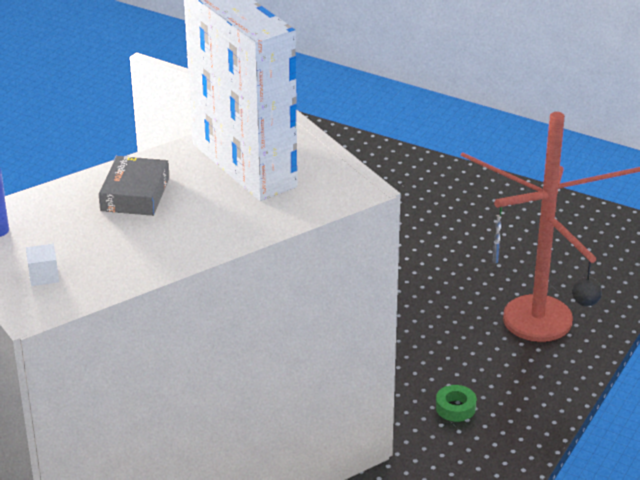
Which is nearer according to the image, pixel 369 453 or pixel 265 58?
pixel 265 58

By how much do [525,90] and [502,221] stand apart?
1865 millimetres

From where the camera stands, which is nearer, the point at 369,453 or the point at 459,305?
the point at 369,453

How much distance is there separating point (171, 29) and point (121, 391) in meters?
3.23

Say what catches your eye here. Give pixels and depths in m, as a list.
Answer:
- ball [587, 291]: 2.308 m

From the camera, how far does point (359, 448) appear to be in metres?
2.22

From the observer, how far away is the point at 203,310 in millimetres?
1922

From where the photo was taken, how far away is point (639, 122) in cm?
440.6

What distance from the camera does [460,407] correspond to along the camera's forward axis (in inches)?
91.75

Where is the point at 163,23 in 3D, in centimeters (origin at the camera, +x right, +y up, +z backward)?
(-48.9, 67.7, -505.3)

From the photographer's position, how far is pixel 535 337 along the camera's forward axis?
2.47 meters

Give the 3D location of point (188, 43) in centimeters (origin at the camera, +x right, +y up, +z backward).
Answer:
(-16.4, 24.6, -202.1)

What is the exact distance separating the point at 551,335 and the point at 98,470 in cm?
81.9

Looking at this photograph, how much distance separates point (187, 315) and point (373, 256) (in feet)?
0.88

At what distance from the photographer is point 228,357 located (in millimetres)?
1986

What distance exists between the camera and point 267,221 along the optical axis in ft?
6.46

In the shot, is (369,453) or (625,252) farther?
(625,252)

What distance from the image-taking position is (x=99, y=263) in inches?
74.85
